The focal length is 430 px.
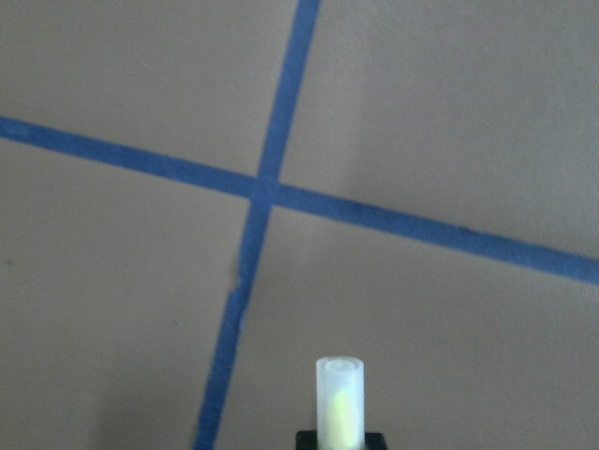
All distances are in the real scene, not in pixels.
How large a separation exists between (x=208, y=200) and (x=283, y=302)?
5.7 centimetres

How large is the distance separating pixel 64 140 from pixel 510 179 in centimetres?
20.2

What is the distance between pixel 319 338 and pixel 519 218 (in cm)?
10.0

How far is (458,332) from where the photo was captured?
0.605 feet

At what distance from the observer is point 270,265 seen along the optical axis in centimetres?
19.2

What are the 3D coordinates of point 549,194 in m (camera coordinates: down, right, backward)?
(-0.012, 0.106, -0.183)

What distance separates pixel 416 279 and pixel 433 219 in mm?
27

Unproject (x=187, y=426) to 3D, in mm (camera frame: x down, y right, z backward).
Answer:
(91, -51, -194)

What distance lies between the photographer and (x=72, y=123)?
20.2cm

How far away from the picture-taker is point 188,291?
0.195 metres

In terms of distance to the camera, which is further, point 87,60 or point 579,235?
point 87,60

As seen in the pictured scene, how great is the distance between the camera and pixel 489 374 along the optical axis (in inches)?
7.20

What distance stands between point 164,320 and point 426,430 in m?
0.124

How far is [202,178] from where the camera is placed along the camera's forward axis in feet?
0.643

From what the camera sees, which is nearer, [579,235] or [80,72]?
[579,235]

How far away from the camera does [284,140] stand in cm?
19.3

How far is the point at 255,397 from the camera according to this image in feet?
0.628

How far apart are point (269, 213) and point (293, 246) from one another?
0.018 metres

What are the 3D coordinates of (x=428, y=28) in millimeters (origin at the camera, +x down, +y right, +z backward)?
(-85, 56, -189)

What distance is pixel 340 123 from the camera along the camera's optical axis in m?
0.192
